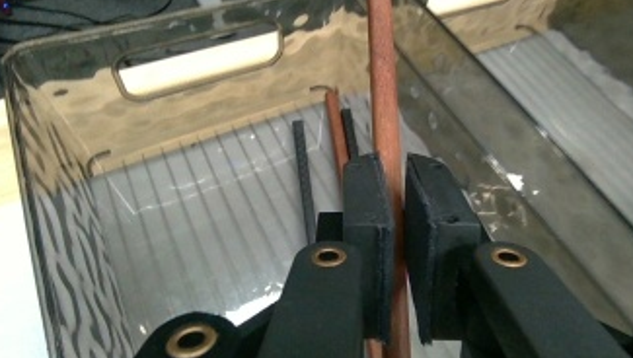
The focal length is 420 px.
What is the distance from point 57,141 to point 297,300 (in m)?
0.181

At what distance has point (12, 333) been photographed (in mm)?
193

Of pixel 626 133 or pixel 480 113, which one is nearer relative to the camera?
pixel 480 113

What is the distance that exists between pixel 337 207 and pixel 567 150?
15.6 cm

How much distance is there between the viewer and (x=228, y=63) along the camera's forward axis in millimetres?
231

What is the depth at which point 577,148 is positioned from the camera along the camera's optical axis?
25.8 cm

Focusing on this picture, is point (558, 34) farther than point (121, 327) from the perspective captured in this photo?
Yes

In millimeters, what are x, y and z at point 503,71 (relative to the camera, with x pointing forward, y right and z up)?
(296, 137, 79)

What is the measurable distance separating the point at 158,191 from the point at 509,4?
0.270 metres

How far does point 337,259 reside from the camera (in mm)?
70

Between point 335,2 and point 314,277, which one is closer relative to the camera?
point 314,277

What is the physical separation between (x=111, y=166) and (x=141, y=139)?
21 mm

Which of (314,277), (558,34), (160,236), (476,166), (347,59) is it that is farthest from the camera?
(558,34)

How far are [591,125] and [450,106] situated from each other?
160mm

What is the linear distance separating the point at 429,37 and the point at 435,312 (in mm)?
170

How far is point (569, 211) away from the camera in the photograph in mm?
168

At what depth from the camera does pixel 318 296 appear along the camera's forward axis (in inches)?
2.43

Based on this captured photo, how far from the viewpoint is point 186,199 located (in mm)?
228

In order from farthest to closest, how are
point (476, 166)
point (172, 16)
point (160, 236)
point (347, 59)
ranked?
point (347, 59)
point (160, 236)
point (172, 16)
point (476, 166)

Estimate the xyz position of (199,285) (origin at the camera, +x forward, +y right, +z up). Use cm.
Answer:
(20.5, -5.4, -5.0)

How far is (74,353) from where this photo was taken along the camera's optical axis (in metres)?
0.128

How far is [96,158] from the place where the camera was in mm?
235

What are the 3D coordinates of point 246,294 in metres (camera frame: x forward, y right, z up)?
(0.203, -0.032, -0.054)
